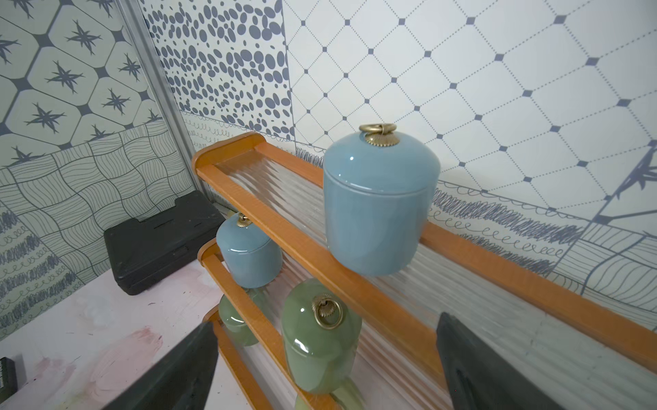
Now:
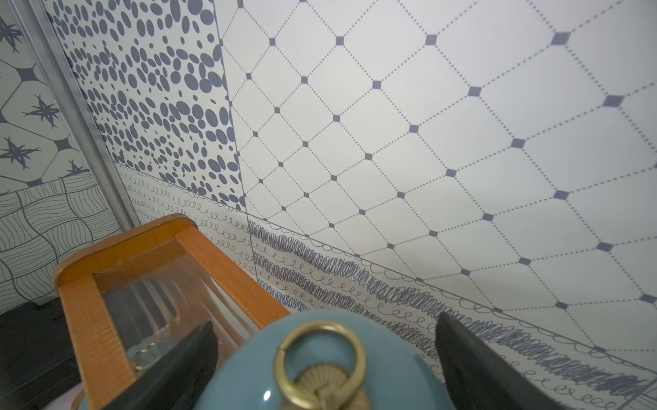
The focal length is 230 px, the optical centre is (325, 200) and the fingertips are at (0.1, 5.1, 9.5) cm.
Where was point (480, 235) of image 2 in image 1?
[473, 132]
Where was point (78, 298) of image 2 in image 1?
[212, 173]
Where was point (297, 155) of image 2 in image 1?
[338, 85]
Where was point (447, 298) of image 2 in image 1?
[448, 188]
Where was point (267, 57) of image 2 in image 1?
[319, 6]
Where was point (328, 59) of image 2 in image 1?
[366, 4]
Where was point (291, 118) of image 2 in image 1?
[335, 54]
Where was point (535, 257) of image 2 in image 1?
[510, 144]
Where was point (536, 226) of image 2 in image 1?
[511, 119]
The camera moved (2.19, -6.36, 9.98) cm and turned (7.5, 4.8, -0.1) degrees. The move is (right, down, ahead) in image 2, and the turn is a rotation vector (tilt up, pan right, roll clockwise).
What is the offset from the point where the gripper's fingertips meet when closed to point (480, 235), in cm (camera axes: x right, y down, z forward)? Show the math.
Match in image 1: (473, 132)
Lens distortion: small, but non-square pixels can throw off triangulation
Depth ≈ 18.9 cm
Right of the camera ≈ 12.8 cm
Down from the camera ≈ 2.7 cm
Offset = (right, down, depth) − fingertips = (12.8, 2.7, 18.9) − (0.1, 5.1, 9.5) = (12.7, -2.4, 9.4) cm
Between the fingers? no
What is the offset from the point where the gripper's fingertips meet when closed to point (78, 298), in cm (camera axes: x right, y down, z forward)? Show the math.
Match in image 1: (212, 173)
Lens distortion: small
Without the rotation = (212, 173) rotated by (-7.5, -4.8, 0.1) degrees = (188, 202)
Shift in x = 188 − 78 = 110 px
Pixels from centre = 188 − 325 = -137 px
Depth = (focal length × move right − pixels from centre × move ahead) ÷ shift = (230 × 2.19 − (-137) × 9.98) ÷ 110 = (503.7 − (-1367.26)) ÷ 110 = 1870.96 ÷ 110 = 17.0 cm
Right of the camera ≈ -18.3 cm
Down from the camera ≈ 6.8 cm
Offset = (right, down, depth) − fingertips = (-18.3, 6.8, 17.0) − (0.1, 5.1, 9.5) = (-18.4, 1.7, 7.5) cm
Between the fingers? no
